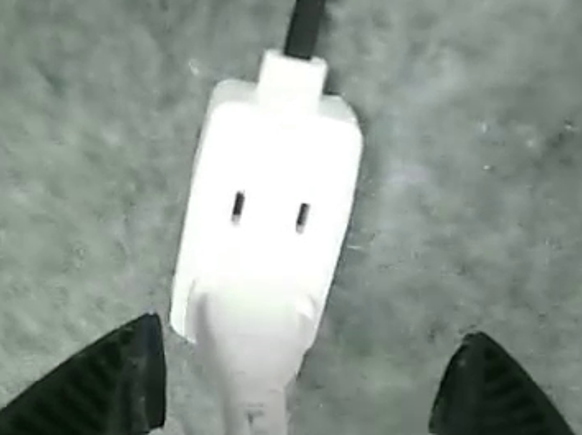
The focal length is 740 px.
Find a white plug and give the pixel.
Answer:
(247, 352)

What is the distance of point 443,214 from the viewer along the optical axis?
158 millimetres

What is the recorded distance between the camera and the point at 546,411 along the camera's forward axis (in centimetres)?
10.7

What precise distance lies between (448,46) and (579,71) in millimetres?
25

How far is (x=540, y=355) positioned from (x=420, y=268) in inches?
1.46

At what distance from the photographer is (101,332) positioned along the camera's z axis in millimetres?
170

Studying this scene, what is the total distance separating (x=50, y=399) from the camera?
10.3cm

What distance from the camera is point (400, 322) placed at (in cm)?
17.1

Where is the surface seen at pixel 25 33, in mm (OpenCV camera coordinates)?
(-51, -35, 139)

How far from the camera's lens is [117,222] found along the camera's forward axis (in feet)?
0.517

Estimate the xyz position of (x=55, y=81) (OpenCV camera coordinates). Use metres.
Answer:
(-0.046, -0.027, 0.143)

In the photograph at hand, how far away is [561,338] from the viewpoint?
17.3cm

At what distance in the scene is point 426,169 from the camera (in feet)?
0.505

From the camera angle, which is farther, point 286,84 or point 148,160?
point 148,160

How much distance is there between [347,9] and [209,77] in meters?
0.029

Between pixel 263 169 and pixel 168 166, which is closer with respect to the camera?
pixel 263 169

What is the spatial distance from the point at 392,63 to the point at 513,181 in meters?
0.036
